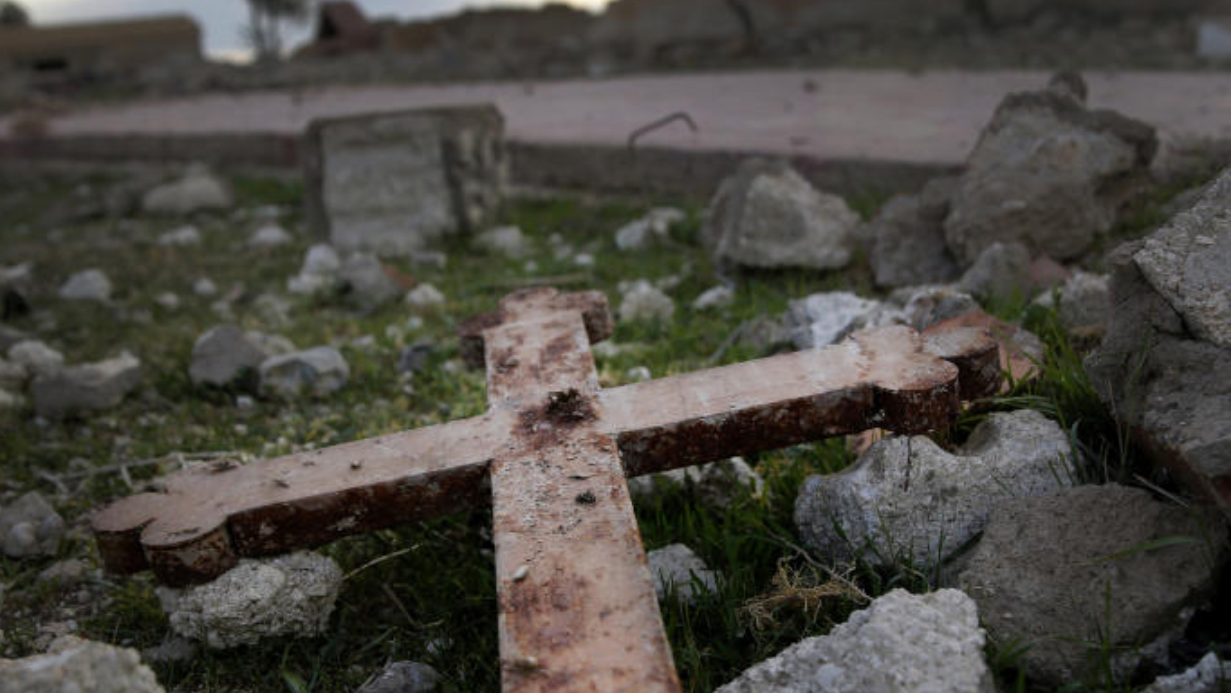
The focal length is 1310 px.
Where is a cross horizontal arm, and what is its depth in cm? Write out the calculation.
Location: (295, 500)
Opposite edges: (100, 547), (493, 453)
Size in pixels = sqrt((493 - 100)^2 + (547 - 453)^2) = 404 px
Actual size: about 25.9 cm
Distance from the camera = focal length * actual size / size in pixels = 1310 * 25.9 / 404 = 84.0 cm
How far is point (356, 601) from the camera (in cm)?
95.7
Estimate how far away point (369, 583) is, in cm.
97.5
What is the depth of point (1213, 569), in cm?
77.3
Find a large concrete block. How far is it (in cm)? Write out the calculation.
Location: (405, 175)
Opposite edges: (307, 194), (506, 157)
Size in pixels = sqrt((506 - 307)^2 + (194 - 157)^2) = 202 px
Actual size: about 32.9 cm
Distance from the camera = focal length * actual size / size in pixels = 1310 * 32.9 / 202 = 213.4 cm
